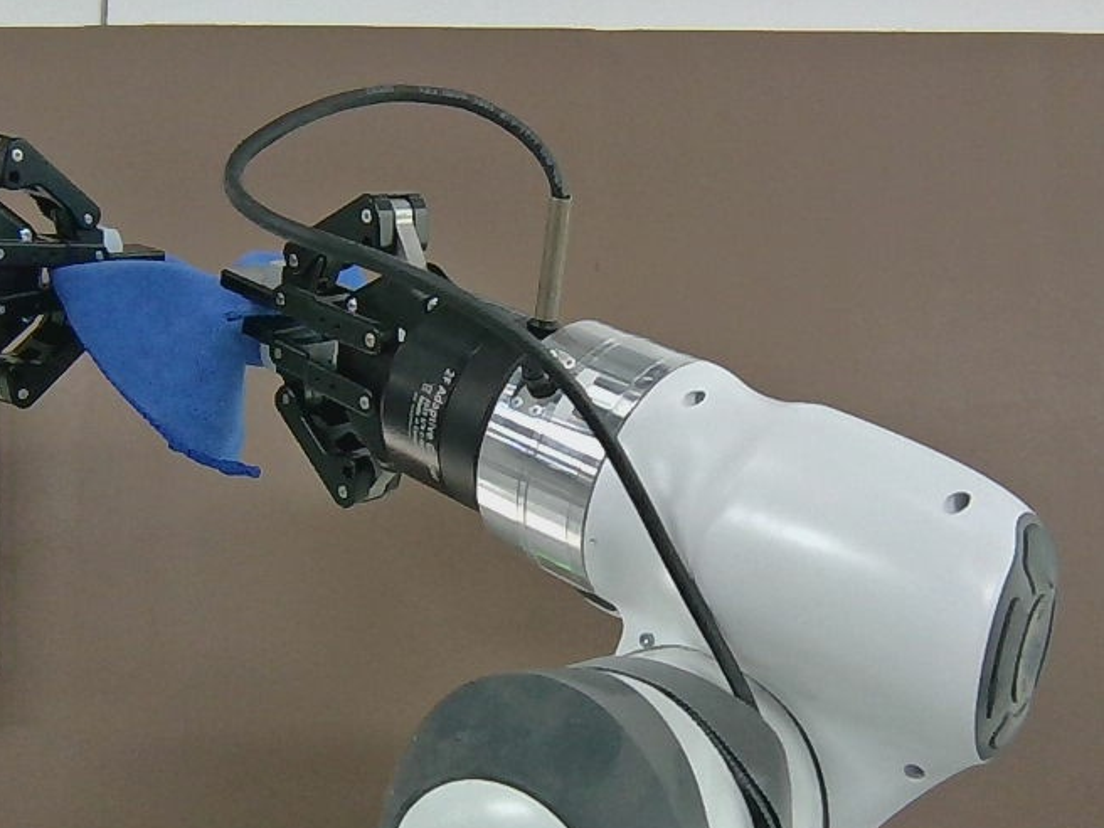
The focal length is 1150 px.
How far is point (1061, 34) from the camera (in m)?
0.901
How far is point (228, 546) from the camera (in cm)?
85.3
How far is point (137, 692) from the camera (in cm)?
84.2
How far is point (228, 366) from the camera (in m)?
0.480
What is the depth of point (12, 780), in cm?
83.6
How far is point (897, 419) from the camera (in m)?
0.866
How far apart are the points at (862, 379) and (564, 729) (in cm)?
64.5
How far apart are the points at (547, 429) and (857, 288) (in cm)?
57.6
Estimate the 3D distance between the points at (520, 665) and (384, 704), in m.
0.104
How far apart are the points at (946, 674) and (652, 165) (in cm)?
65.8
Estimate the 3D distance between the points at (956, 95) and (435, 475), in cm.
66.6
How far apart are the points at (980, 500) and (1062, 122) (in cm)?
69.1
